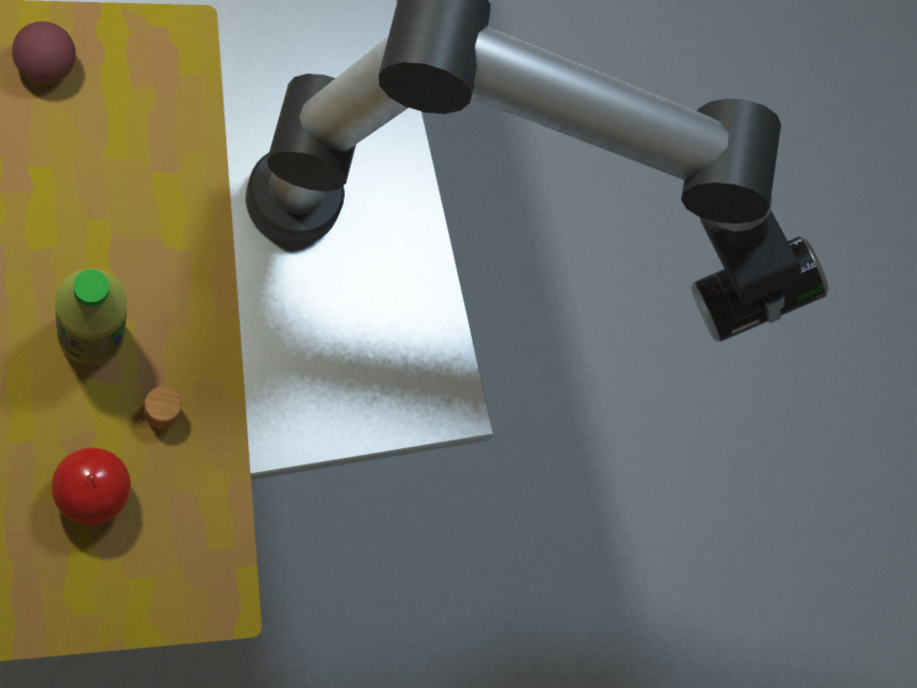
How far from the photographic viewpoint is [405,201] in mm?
1464

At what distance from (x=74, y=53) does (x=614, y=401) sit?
1227 mm

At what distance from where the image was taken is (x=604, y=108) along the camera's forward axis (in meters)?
1.121

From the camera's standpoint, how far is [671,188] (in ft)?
8.198

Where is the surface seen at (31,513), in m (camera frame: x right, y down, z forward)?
(-0.392, 0.156, 1.281)

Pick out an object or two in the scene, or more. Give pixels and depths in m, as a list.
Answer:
- cylinder (162, 407): 1.306 m
- bottle (91, 315): 1.227 m

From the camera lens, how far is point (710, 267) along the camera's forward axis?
247.2 cm

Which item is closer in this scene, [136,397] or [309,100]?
[309,100]

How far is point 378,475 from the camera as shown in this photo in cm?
221.5

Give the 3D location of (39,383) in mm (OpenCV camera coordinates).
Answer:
(-395, 37, 1316)

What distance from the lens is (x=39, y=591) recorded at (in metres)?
1.263

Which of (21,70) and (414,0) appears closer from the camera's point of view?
(414,0)

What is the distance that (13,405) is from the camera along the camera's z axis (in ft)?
4.280

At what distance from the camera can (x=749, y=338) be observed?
2.450 metres

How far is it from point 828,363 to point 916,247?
311 mm

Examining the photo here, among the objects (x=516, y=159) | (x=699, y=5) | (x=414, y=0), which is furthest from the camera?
(x=699, y=5)

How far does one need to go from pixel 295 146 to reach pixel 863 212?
162.1 centimetres

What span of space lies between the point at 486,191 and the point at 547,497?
53.8 cm
